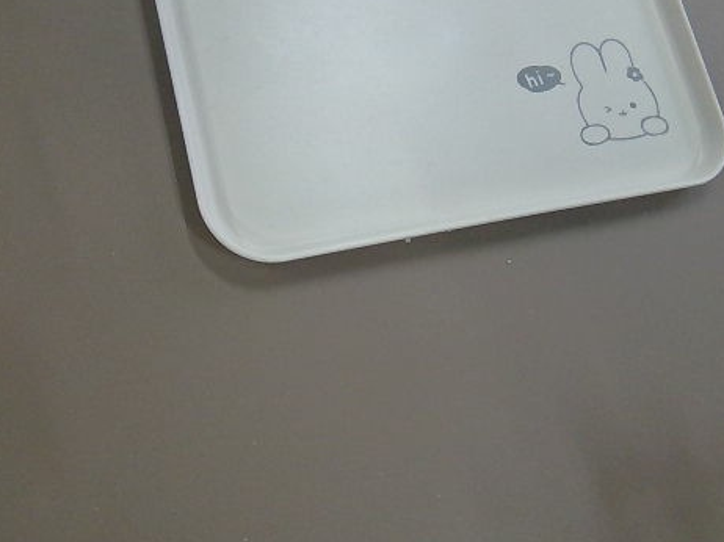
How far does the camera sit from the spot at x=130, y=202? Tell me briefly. The estimated depth of the spot at x=130, y=202 from the camera is 33.7 cm.
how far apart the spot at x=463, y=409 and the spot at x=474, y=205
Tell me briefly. Measured in 3D, the distance from the spot at x=463, y=409 to the spot at x=474, y=205 is 10.6 cm.
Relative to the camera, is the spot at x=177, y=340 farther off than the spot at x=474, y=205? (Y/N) N
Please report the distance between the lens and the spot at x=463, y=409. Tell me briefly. The camera is separated from the spot at x=463, y=409 by 35.8 cm.
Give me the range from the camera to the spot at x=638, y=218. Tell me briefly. The spot at x=638, y=218 is at a depth of 41.2 cm.
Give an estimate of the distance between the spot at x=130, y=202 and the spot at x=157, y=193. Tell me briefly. The distance separating the spot at x=130, y=202 and the spot at x=157, y=193 is roughly 1.3 cm.
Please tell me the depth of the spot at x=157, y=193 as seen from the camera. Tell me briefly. Relative to the camera, the spot at x=157, y=193 sits at a depth of 34.1 cm.
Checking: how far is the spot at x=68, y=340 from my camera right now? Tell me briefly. The depth of the spot at x=68, y=340 is 31.6 cm.
